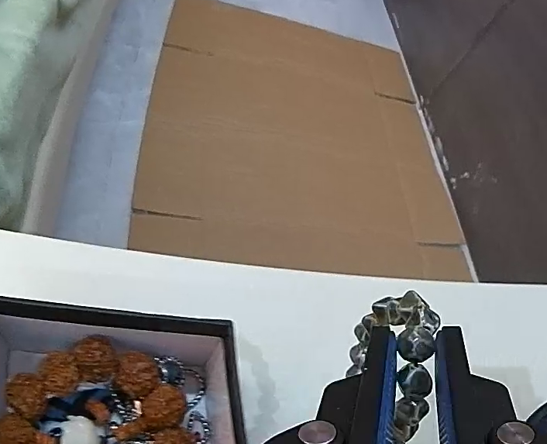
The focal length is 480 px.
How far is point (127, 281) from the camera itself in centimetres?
24.0

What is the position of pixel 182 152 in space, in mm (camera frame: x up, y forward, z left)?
(127, 884, 175)

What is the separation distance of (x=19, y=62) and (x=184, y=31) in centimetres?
82.5

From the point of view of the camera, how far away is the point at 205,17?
1127 millimetres

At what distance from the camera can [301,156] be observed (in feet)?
3.197

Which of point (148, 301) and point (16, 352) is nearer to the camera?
point (16, 352)

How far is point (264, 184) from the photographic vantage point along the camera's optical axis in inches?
35.51

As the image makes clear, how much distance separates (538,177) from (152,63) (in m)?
0.835

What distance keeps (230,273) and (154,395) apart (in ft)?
0.309

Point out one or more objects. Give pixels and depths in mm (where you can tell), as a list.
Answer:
- jewelry box (115, 318): 178 mm
- dark beaded bracelet (401, 338)
- white bench (293, 307): 264 mm

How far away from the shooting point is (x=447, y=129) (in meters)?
1.099

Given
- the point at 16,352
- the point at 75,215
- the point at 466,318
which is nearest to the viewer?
the point at 16,352

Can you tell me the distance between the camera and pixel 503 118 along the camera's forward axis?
0.911 m

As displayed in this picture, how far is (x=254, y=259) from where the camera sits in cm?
80.7

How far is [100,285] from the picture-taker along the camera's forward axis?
234 millimetres

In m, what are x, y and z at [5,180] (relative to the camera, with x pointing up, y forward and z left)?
(0.027, 0.298, 0.193)

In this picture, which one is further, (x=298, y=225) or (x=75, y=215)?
(x=298, y=225)

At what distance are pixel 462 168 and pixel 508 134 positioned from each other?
0.159 metres
